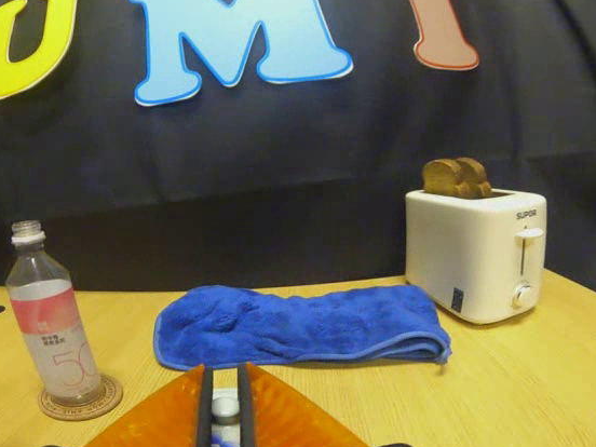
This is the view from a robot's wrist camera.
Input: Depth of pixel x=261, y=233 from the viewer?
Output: Looks like 23.6 in.
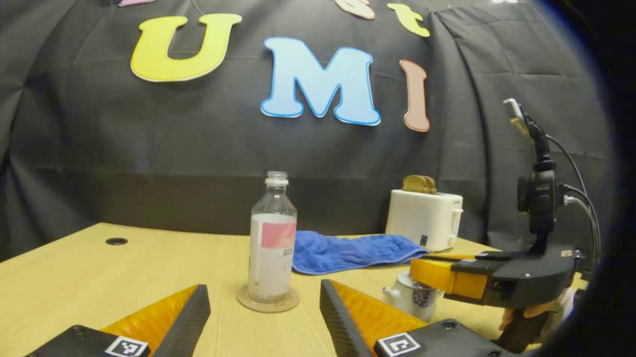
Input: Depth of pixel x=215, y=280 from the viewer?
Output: Looks like 12.7 in.
